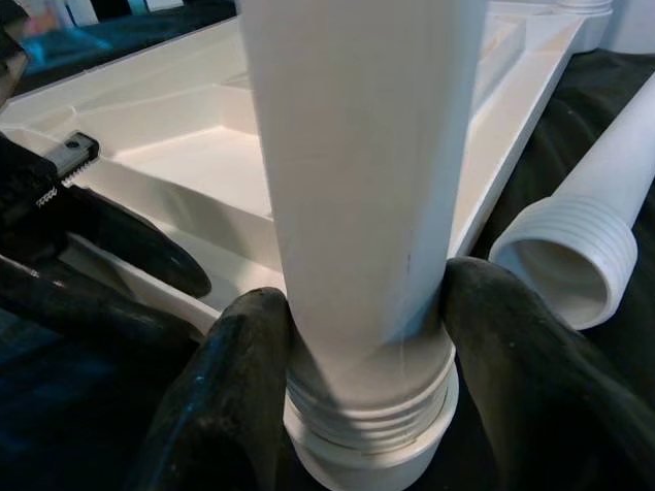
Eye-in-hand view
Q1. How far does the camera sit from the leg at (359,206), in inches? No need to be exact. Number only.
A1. 3

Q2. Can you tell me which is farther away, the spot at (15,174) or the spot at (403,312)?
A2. spot at (15,174)

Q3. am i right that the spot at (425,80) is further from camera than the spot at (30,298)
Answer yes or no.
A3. No.

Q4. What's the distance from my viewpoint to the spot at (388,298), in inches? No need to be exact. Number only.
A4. 3

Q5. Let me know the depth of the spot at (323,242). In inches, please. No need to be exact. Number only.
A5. 3

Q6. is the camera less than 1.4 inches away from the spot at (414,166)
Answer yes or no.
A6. No.

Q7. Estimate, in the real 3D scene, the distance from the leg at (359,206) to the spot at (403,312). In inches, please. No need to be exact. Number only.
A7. 1

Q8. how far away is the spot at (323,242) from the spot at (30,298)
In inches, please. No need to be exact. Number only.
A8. 4

